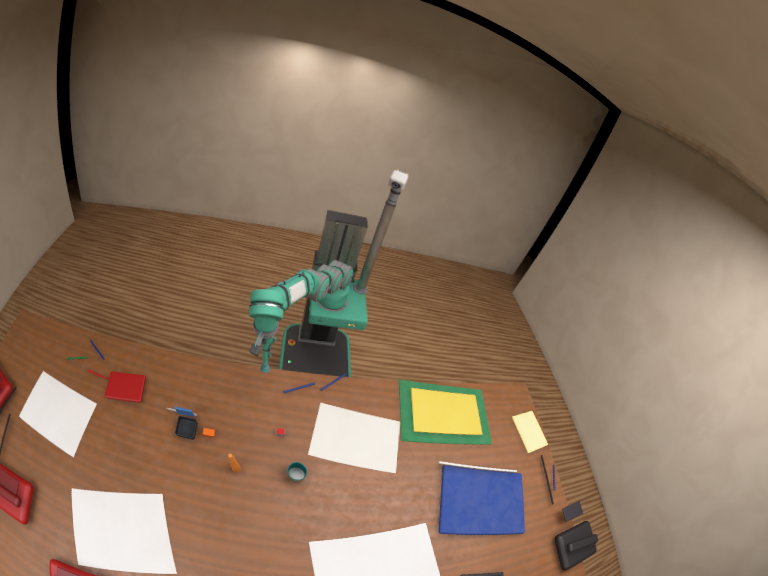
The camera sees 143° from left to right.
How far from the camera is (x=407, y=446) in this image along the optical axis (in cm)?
126.6

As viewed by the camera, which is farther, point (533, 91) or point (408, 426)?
point (533, 91)

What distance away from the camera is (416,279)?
352.1 centimetres

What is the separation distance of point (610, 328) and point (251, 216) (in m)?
4.034

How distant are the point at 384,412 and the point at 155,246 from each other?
9.439ft

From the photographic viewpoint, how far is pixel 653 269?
1.993 metres

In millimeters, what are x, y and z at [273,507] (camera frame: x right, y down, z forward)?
(-414, 823, 897)

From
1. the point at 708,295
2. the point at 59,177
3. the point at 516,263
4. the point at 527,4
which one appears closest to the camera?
the point at 527,4

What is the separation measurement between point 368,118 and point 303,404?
2.637 metres

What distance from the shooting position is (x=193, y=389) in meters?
1.125

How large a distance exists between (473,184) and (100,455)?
12.734 ft

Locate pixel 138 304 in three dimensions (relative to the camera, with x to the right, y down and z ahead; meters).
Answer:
(-2.115, 0.142, 2.061)

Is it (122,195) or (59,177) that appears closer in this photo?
(59,177)

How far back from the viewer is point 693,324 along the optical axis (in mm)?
1542

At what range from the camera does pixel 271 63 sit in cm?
220.3

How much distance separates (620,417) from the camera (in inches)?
80.81

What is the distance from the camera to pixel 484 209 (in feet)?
11.745

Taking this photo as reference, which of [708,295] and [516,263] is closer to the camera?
[708,295]

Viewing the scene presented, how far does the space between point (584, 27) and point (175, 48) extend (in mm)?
3372

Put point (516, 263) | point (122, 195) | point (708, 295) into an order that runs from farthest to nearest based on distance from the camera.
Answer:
point (516, 263) → point (122, 195) → point (708, 295)

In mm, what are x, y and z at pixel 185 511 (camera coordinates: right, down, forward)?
(-729, 821, 750)

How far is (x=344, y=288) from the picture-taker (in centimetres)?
152.0

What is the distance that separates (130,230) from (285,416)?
3066mm
